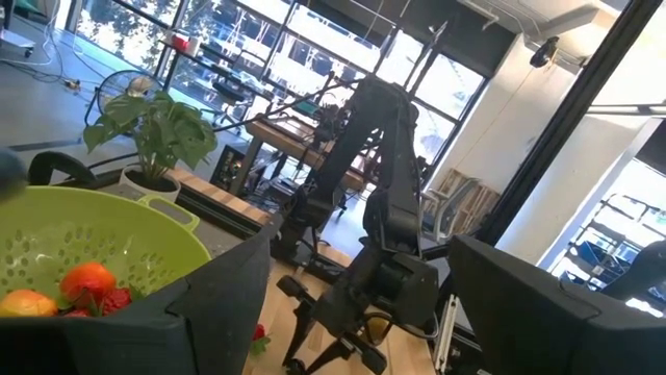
1. If the left and right halves of the photo were swapped, would the small orange-yellow fruit @ (24, 302) end up in the right half?
Yes
2. Moving the strawberry @ (117, 300) which way, right or left, would make it less off-centre in the picture?
Right
3. To make the centring error on the strawberry @ (117, 300) worse, should the camera be rotated right or left?
Right
